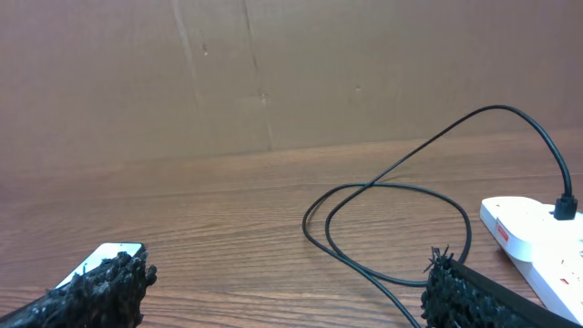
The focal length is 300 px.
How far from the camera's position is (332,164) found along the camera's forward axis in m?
0.56

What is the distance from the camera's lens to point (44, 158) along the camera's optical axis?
770 millimetres

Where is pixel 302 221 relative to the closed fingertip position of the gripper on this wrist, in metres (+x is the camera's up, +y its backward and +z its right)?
(-0.046, -0.311, 0.019)

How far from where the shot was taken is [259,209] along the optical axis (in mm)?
461

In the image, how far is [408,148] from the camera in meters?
0.56

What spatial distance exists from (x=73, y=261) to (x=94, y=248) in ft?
0.09

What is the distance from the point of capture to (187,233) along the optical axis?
43.1cm

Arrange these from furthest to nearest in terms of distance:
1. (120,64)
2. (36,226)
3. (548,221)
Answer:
(120,64), (36,226), (548,221)

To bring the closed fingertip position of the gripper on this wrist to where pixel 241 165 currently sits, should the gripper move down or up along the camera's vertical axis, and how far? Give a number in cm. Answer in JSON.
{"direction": "up", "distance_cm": 2.9}

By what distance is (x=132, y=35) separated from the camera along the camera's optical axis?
602 mm

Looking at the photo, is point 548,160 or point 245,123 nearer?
point 548,160

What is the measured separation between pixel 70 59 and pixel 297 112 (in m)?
0.51

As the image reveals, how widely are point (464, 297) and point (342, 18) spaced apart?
21.48 inches

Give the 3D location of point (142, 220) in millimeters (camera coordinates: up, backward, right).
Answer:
(-96, -482, -240)

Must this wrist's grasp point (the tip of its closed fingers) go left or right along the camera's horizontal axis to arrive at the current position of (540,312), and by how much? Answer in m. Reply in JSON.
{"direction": "right", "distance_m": 0.052}

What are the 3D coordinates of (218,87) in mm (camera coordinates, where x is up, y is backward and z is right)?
(157, -621, -149)

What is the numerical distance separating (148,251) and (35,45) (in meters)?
0.58

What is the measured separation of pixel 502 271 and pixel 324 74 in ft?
1.40

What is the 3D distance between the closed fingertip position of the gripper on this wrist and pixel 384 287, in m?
0.24

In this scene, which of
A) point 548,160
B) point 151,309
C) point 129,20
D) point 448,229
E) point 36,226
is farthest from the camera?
point 129,20

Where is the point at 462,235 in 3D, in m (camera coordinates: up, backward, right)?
(-0.085, -0.342, 0.202)

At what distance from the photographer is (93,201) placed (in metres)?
0.57

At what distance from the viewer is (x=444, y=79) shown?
547 millimetres

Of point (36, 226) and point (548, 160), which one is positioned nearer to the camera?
point (548, 160)

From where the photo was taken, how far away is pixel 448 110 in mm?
569

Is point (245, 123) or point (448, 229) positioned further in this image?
point (245, 123)

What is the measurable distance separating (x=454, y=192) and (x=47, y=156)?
0.93 meters
